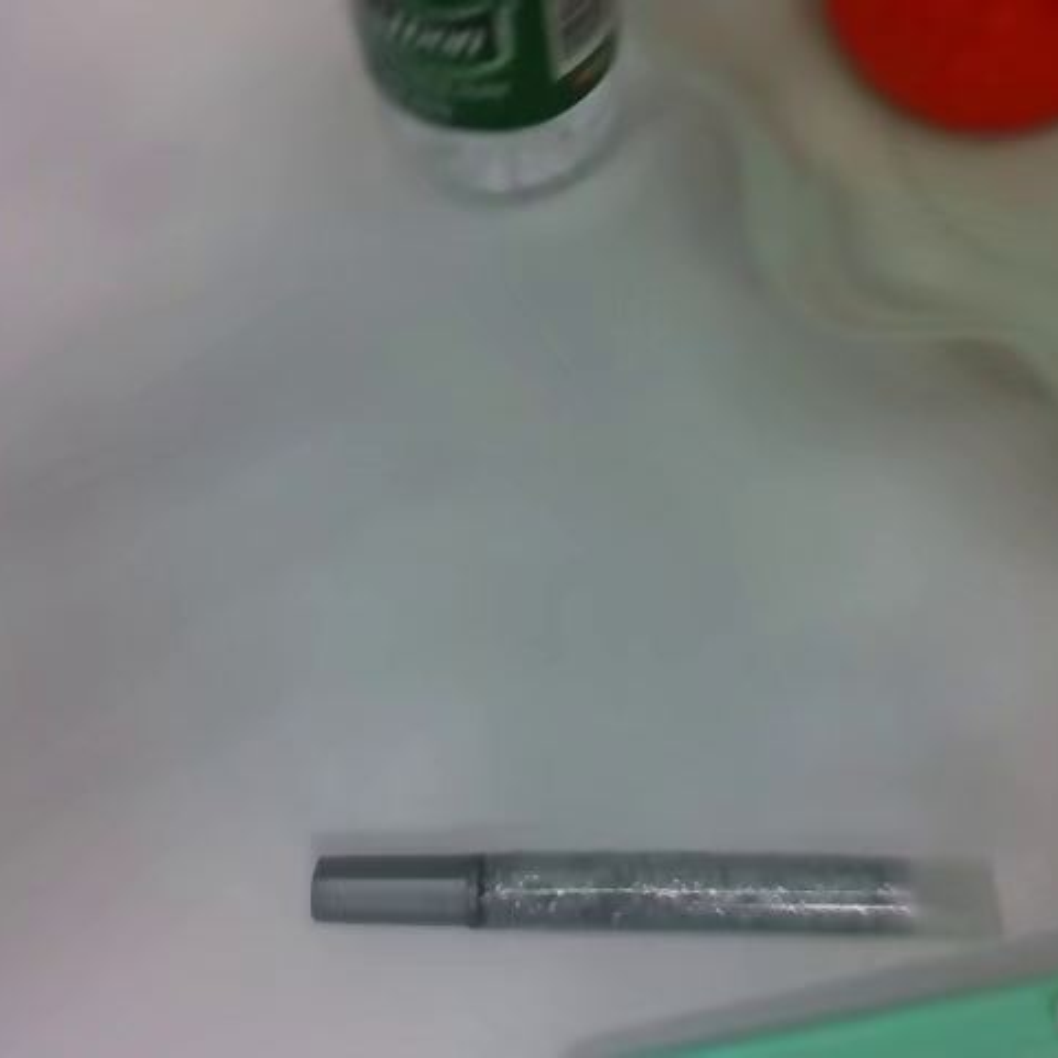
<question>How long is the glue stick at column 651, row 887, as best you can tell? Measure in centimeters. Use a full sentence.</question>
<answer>The estimated length of the glue stick at column 651, row 887 is 13.3cm.</answer>
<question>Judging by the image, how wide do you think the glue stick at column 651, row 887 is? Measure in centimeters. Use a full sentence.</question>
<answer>Side to side, the width of the glue stick at column 651, row 887 is about 1.5cm.</answer>
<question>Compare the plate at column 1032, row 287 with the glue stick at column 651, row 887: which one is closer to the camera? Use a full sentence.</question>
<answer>Between the plate at column 1032, row 287 and the glue stick at column 651, row 887, the one more in the foreground is the glue stick.</answer>
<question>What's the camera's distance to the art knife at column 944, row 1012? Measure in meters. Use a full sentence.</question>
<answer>The distance from the camera to the art knife at column 944, row 1012 is 0.249m.</answer>
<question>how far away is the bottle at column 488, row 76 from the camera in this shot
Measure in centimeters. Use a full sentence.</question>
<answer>The z-distance from the camera to the bottle at column 488, row 76 is 27.9cm.</answer>
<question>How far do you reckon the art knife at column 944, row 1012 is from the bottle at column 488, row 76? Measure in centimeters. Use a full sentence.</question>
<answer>In the real scene, the art knife at column 944, row 1012 and the bottle at column 488, row 76 are separated by 20.6cm, point to point.</answer>
